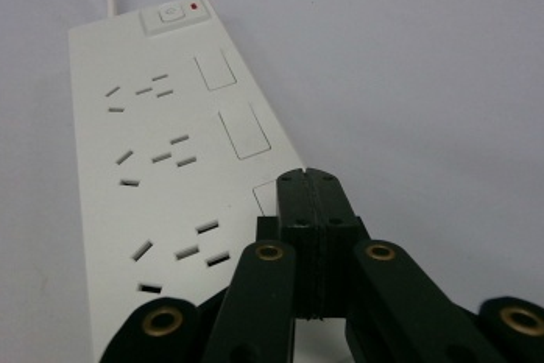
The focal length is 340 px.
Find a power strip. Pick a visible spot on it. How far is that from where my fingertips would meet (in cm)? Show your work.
Where the fingertips would meet: at (301, 202), depth ≈ 11.2 cm
Power strip: at (184, 148), depth ≈ 13.7 cm
Forward = object depth - fingertip depth = 13.7 - 11.2 = 2.5 cm
Right of the fingertips ≈ -4.5 cm
Down from the fingertips ≈ -2.0 cm
Distance = sqrt(forward^2 + right^2 + down^2) = sqrt(2.5^2 + (-4.5)^2 + (-2.0)^2) = 5.5 cm
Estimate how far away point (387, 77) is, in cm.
19.0
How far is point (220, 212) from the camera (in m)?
0.12
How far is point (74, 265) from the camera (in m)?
0.14
